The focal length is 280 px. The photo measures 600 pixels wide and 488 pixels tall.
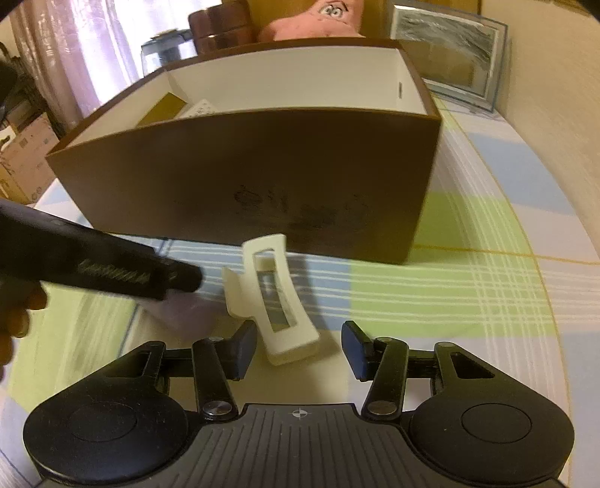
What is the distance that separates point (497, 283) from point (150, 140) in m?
0.27

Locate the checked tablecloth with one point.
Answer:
(431,300)

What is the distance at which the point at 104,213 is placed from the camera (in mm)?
235

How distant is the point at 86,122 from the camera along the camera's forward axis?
0.731ft

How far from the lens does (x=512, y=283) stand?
17.9 centimetres

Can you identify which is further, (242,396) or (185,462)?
(242,396)

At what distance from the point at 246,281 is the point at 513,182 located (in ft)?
1.02

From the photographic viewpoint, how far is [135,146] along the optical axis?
0.511 ft

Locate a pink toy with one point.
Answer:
(315, 18)

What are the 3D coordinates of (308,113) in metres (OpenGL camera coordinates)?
(0.004, 0.071, -0.122)

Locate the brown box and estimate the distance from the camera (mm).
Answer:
(262,180), 164 mm

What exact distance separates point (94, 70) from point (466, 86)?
186.0 centimetres

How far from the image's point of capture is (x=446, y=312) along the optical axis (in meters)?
0.18

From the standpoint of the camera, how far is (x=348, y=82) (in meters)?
0.30

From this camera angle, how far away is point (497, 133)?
0.31 metres

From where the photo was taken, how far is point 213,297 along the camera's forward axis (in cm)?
20.4

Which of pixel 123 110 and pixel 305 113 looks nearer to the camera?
pixel 305 113

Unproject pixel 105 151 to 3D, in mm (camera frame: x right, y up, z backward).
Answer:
(-147, 83, -163)

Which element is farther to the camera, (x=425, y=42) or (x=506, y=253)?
(x=425, y=42)

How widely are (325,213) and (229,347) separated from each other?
0.11 meters
